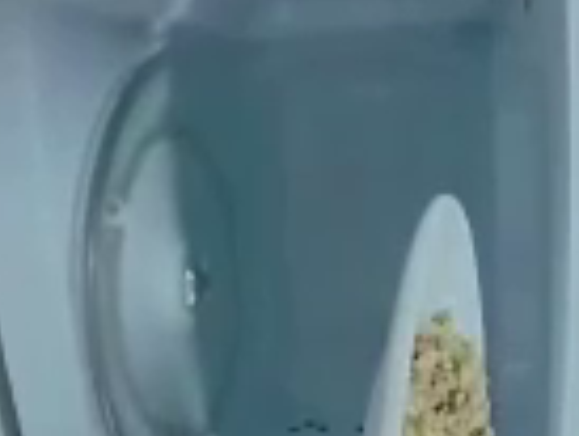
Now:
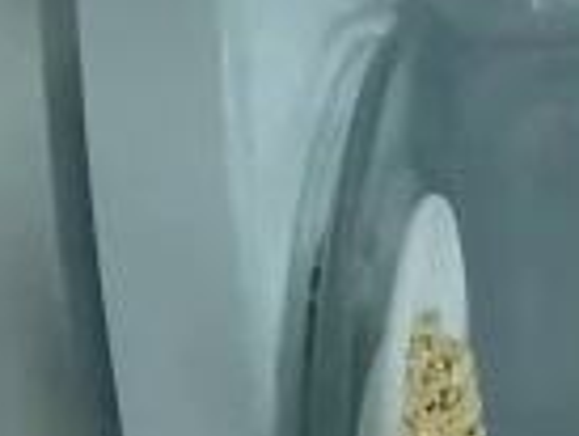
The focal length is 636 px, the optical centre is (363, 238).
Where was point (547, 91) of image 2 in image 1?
[297, 77]
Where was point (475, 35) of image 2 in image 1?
[242, 40]
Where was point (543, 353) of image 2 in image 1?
[295, 270]
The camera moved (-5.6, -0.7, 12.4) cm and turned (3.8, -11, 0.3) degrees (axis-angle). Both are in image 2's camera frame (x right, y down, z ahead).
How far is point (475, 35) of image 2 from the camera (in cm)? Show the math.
In image 1: (242, 40)
Lens distortion: too large to triangulate
Depth ≈ 29.1 cm
